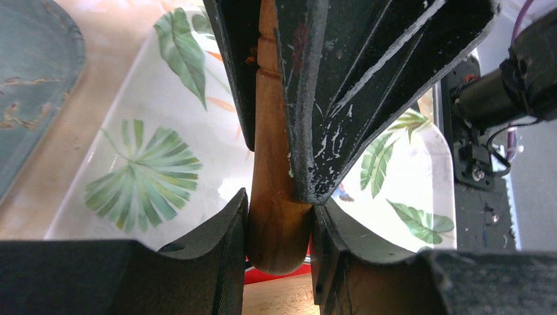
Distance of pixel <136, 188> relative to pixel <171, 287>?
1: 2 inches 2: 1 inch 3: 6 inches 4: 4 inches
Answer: 3
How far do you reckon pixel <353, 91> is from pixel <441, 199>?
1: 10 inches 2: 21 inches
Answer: 1
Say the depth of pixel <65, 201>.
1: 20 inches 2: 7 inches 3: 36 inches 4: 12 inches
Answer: 2
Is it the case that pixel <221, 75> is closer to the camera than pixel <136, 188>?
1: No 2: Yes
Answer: 1
